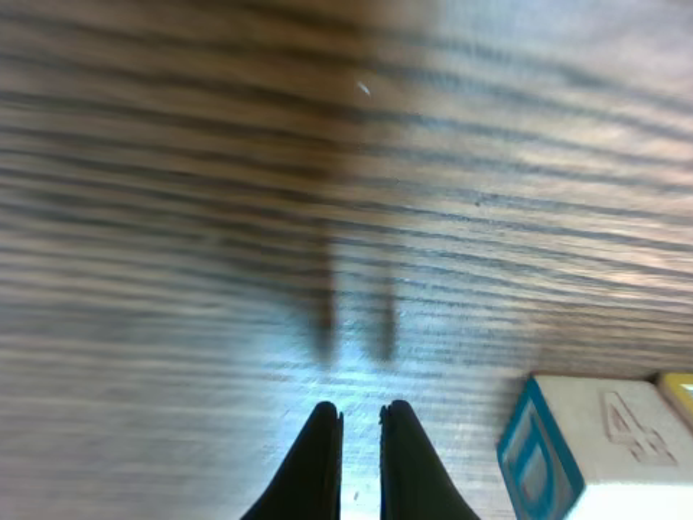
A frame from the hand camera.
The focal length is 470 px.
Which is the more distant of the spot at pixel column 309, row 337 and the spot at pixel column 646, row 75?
spot at pixel column 309, row 337
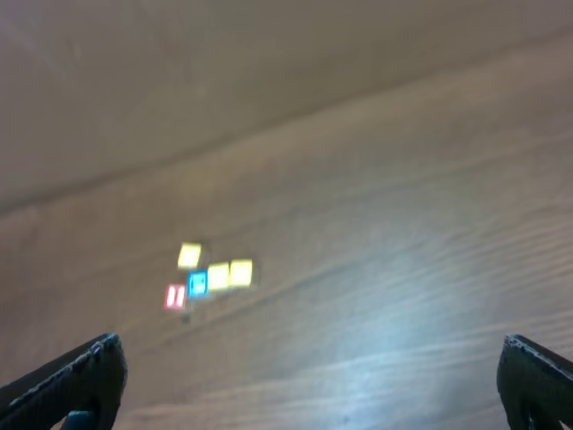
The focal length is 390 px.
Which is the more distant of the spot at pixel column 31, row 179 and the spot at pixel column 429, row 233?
spot at pixel column 31, row 179
